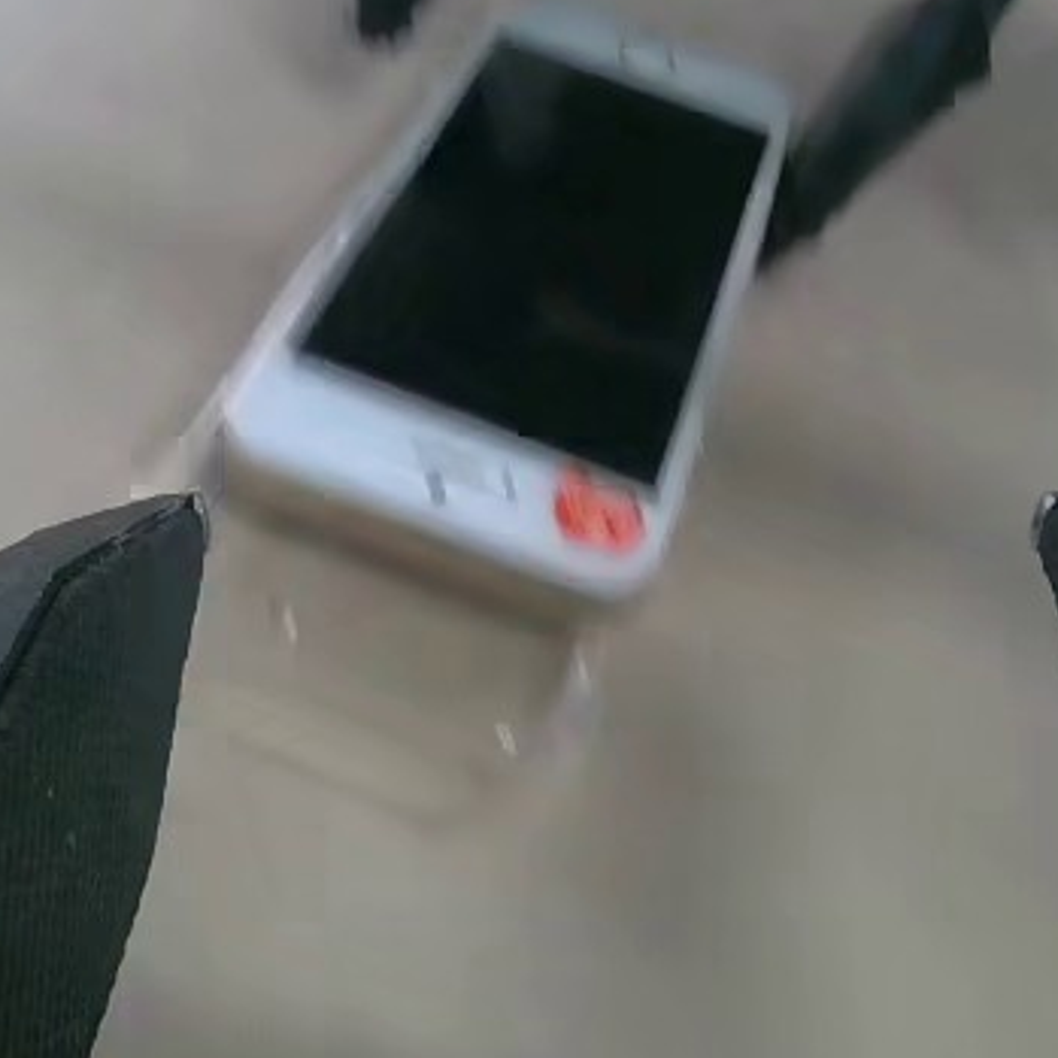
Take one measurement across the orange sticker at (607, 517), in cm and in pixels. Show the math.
Physical size ≈ 1.1 cm
Endpoints: (557, 501), (643, 530)
Size in pixels = √((643 − 557)² + (530 − 501)²) = 91 px
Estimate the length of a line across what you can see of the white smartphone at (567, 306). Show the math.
Physical size ≈ 5.9 cm
Endpoints: (332, 228), (723, 358)
Size in pixels = √((723 − 332)² + (358 − 228)²) = 412 px
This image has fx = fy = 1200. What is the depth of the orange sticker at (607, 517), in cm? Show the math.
Depth = focal length × physical size / size in pixels = 1200 × 1.1 / 91 = 14.5 cm
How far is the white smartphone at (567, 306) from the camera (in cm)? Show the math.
Depth = focal length × physical size / size in pixels = 1200 × 5.9 / 412 = 17.2 cm
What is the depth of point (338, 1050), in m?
0.110
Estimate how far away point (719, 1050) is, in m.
0.120
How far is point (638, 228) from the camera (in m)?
0.185
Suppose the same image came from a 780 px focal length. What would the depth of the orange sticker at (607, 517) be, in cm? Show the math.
Depth = focal length × physical size / size in pixels = 780 × 1.1 / 91 = 9.4 cm
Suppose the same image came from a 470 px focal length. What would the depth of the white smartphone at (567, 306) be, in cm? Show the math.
Depth = focal length × physical size / size in pixels = 470 × 5.9 / 412 = 6.7 cm
